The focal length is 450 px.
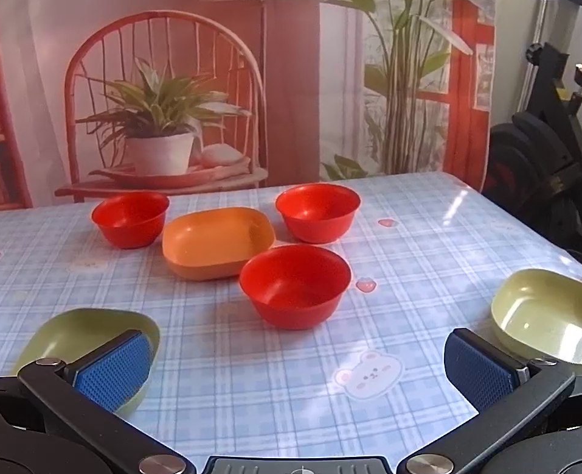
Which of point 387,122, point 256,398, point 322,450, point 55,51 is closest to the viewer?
point 322,450

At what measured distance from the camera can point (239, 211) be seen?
25.72 inches

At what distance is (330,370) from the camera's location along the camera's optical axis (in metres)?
0.42

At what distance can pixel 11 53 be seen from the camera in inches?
28.84

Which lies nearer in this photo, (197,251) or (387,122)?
(197,251)

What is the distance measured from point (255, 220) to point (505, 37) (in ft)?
3.33

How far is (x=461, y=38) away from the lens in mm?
844

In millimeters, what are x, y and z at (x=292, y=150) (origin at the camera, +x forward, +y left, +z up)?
(943, -4, 180)

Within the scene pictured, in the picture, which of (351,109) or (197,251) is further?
(351,109)

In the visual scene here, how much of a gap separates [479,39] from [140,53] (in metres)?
0.70

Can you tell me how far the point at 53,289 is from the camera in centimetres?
53.8

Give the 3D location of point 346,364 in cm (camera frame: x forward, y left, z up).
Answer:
(42.7, -5.3, -12.3)

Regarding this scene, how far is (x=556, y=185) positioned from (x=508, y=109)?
51.3 cm

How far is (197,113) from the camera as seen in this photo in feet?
2.84

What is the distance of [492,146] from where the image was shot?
3.559 ft

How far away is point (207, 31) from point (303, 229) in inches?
17.89

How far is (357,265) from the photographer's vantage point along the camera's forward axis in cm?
57.2

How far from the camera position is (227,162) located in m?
0.93

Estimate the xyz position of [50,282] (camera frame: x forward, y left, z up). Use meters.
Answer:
(0.552, 0.325, -0.063)

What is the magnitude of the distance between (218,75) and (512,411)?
0.85 m

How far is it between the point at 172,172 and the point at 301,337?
571 millimetres

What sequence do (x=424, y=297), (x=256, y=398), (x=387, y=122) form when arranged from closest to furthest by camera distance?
(x=256, y=398) → (x=424, y=297) → (x=387, y=122)

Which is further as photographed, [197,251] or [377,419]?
[197,251]
